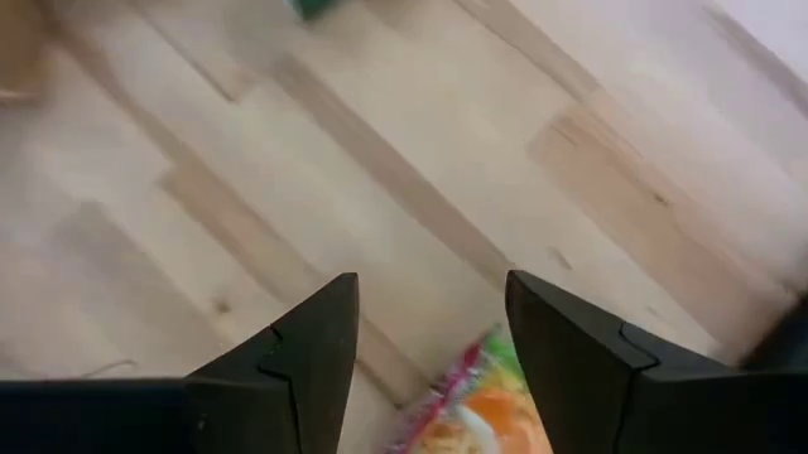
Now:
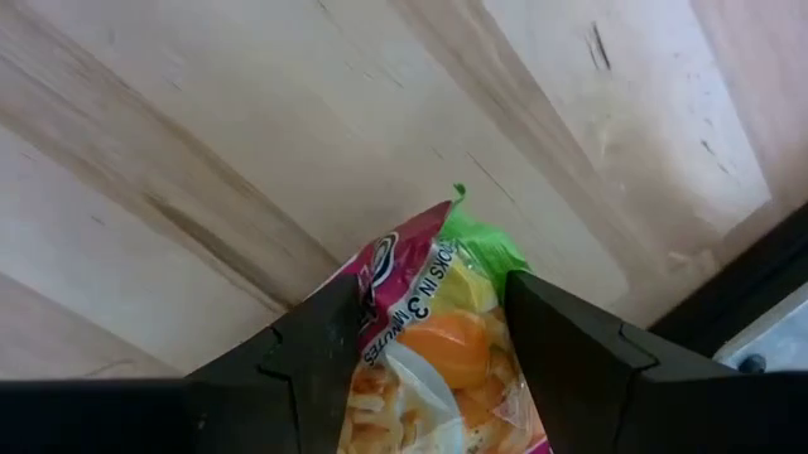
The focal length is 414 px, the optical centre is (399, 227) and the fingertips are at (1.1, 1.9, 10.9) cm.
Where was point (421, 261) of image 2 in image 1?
[473, 359]
